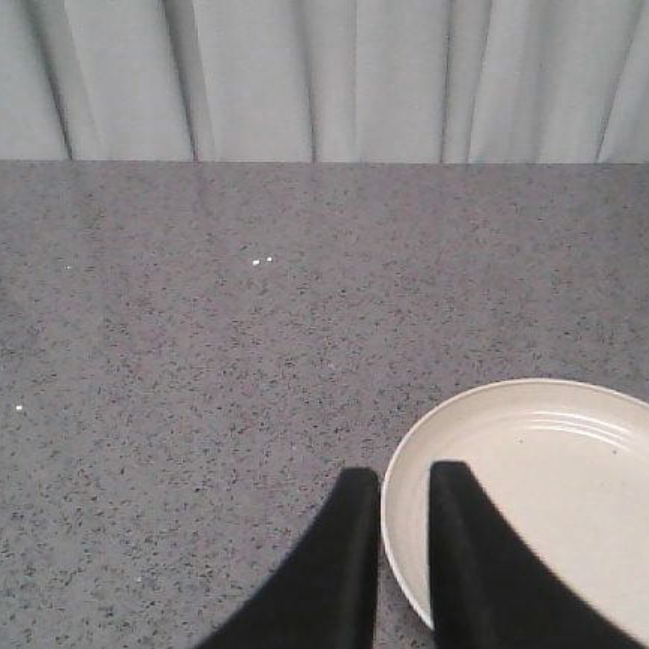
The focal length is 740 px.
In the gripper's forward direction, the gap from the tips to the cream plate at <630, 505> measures 24 centimeters.
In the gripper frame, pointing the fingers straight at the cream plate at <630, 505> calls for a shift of 13 centimeters right and 17 centimeters down.
